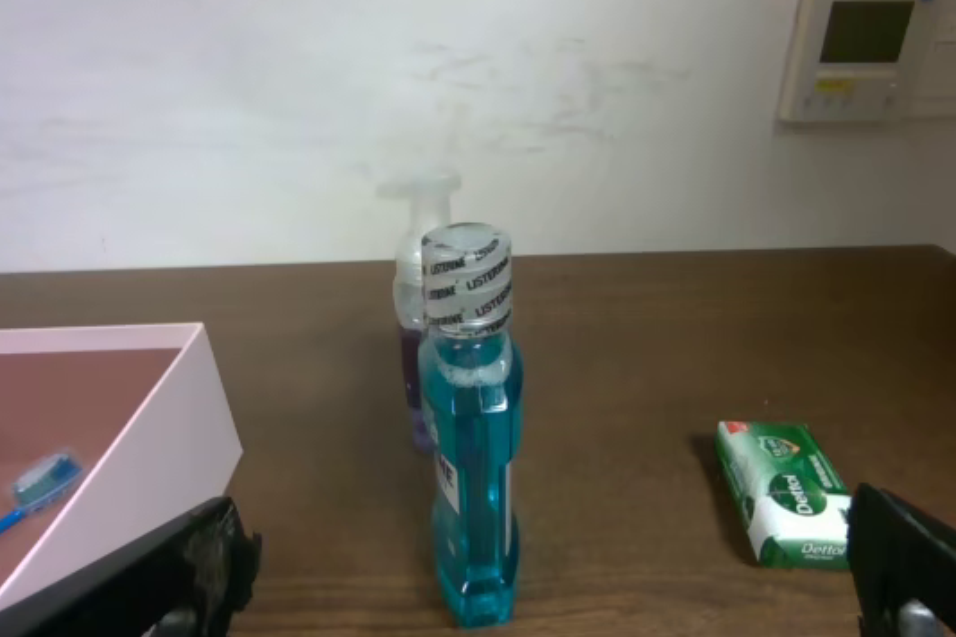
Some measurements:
Looking at the image, how far left or right of the fingertips is the green soap packet? Tell me briefly. -> Maybe 13.4 cm to the right.
Estimate the distance from the fingertips to the teal mouthwash bottle at (x=469, y=354). Tell me briefly. -> About 11.3 cm from the teal mouthwash bottle at (x=469, y=354).
Is the green soap packet beyond where the jaws end up after a 10 cm advance along their pointing direction? -> yes
Tell me how far the end effector's fingertips are from the toothbrush. Tell me briefly. -> It's 34.7 cm.
